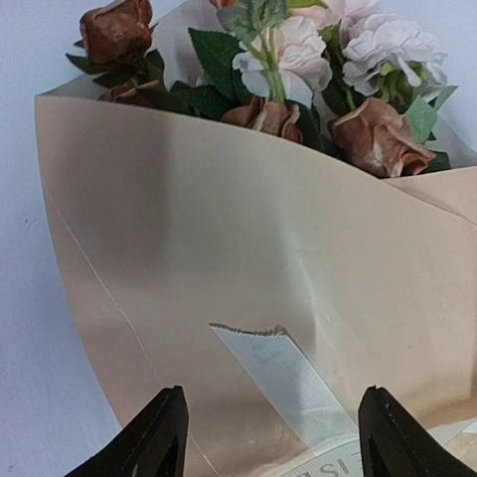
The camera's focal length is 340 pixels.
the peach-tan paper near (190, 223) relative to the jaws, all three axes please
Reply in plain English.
About 3 cm to the left, 4 cm up and 5 cm forward.
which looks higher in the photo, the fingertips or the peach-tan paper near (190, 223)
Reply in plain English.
The peach-tan paper near (190, 223) is higher in the photo.
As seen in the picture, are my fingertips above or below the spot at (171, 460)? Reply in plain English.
In the picture, the fingertips are above the spot at (171, 460).
